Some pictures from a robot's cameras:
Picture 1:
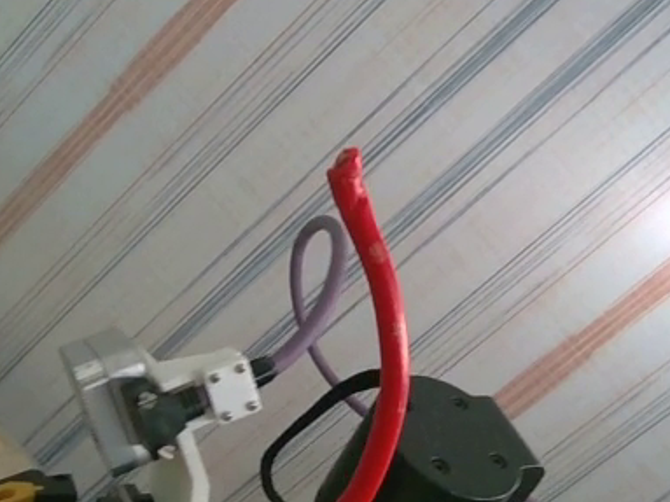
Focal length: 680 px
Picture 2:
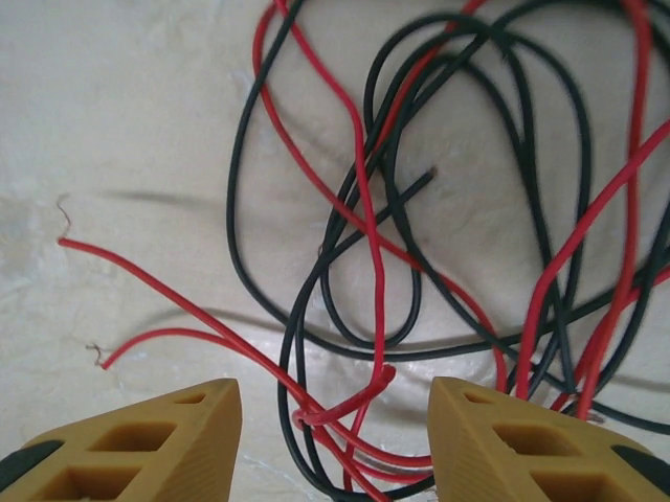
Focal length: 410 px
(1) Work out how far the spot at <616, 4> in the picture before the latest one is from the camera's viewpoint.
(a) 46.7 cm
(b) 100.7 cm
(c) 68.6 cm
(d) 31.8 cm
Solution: (c) 68.6 cm
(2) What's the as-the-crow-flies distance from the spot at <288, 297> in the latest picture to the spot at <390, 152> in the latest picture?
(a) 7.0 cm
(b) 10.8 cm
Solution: (a) 7.0 cm
